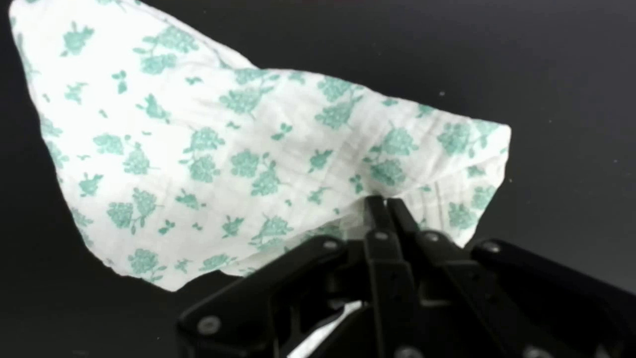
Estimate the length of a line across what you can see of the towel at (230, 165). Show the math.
Actual size ≈ 10.9 cm
Endpoints: (192, 279), (264, 69)
Apparent size = √((264 − 192)² + (279 − 69)²) = 222 px
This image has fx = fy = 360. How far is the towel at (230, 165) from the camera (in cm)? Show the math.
Distance from the camera = focal length × actual size / apparent size = 360 × 10.9 / 222 = 17.7 cm
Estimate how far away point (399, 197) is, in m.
0.170
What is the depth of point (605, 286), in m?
0.102
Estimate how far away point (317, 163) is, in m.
0.164
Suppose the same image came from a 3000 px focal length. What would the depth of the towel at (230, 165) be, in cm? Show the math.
Distance from the camera = focal length × actual size / apparent size = 3000 × 10.9 / 222 = 147.3 cm
